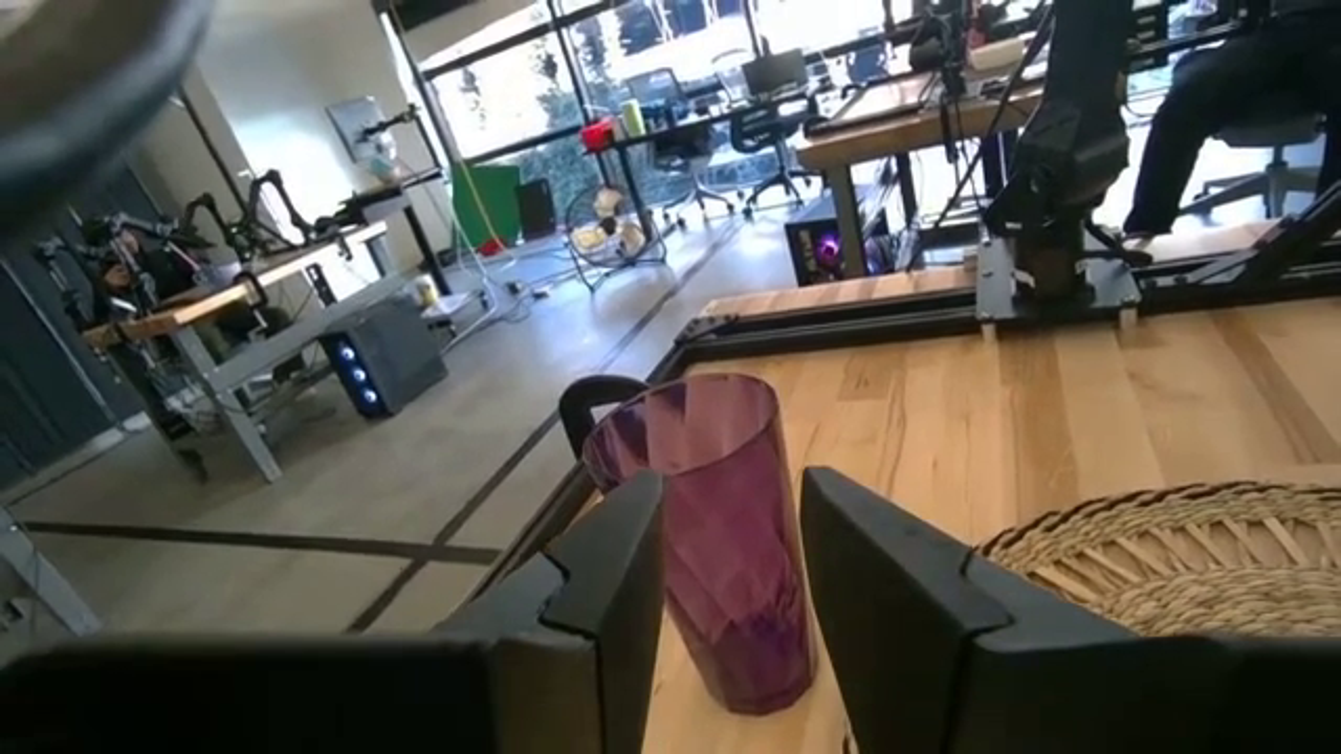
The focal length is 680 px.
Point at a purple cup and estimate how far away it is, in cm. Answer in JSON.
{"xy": [713, 522], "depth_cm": 28.2}
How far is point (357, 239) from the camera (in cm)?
349.7
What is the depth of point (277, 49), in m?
4.20
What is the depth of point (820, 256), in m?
2.63
